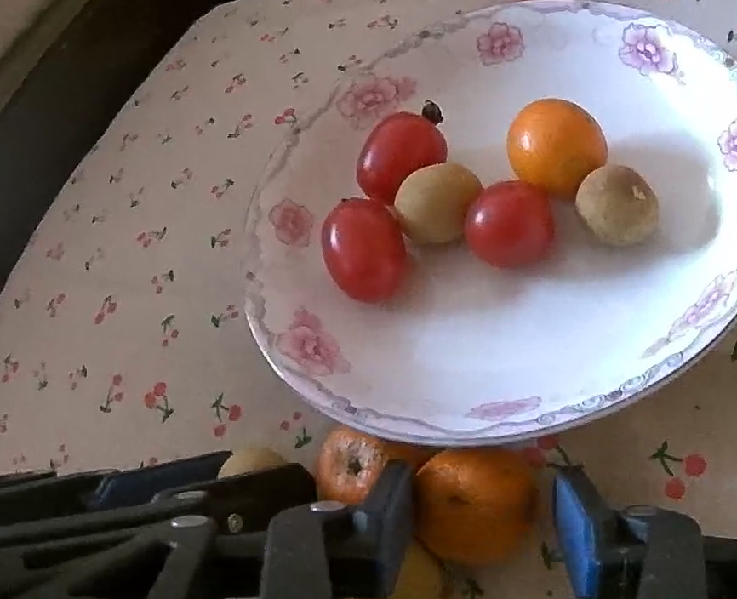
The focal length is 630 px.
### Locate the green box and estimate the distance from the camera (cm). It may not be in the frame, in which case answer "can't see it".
can't see it

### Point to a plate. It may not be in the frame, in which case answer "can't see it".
(x=646, y=309)

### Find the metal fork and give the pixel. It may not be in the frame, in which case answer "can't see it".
can't see it

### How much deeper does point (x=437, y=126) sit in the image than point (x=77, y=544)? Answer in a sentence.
The depth of point (x=437, y=126) exceeds that of point (x=77, y=544) by 13.9 centimeters.

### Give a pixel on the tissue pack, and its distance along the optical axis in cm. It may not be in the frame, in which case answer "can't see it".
can't see it

